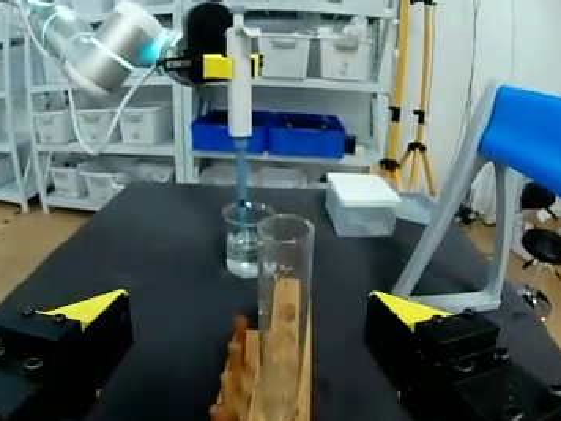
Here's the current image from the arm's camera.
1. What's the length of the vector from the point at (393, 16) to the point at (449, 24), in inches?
Somewhere around 34.2 in.
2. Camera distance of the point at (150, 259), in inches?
Somewhere near 17.5 in.
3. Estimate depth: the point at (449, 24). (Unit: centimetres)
Depth: 193.0 cm.
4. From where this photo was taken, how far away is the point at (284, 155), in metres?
Somewhere near 1.798 m.
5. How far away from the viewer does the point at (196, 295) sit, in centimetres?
I'd say 38.6 cm.
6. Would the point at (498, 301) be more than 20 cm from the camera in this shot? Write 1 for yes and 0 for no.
1
